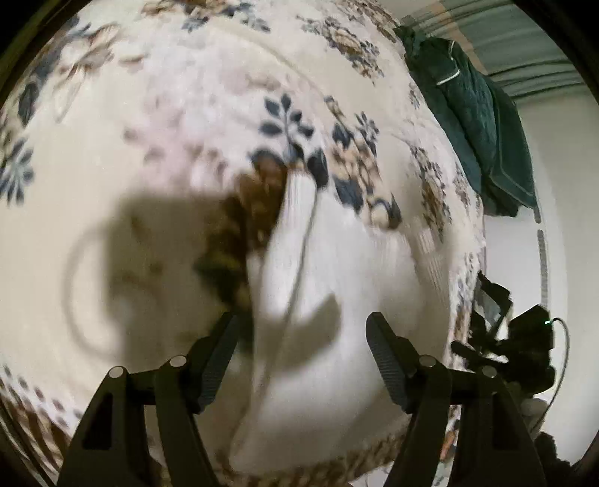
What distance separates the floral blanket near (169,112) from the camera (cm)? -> 13.8 cm
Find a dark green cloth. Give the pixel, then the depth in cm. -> (479,124), 53.5 cm
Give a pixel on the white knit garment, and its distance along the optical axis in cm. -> (337,300), 22.1 cm
